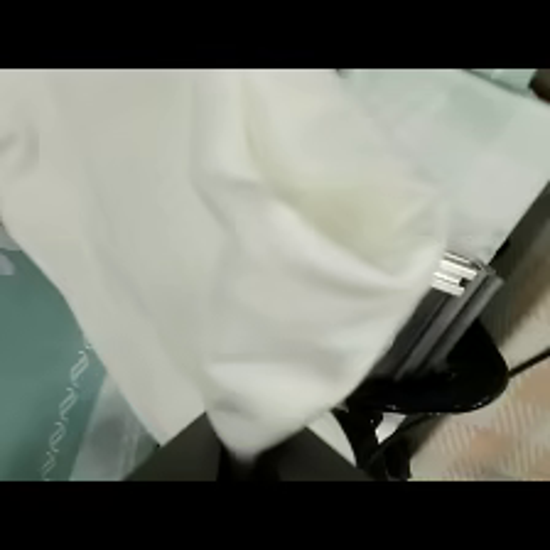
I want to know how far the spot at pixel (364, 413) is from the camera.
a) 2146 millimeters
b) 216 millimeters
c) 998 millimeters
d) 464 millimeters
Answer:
d) 464 millimeters
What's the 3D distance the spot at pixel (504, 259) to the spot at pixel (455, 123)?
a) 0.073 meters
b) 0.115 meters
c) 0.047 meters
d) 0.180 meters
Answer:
b) 0.115 meters
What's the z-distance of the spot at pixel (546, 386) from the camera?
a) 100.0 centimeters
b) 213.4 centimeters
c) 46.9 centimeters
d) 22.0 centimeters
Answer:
c) 46.9 centimeters
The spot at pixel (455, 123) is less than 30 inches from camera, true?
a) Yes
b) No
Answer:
a) Yes
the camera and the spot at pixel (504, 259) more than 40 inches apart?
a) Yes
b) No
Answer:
b) No
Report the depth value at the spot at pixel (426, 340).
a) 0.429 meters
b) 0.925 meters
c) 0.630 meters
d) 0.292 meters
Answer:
a) 0.429 meters
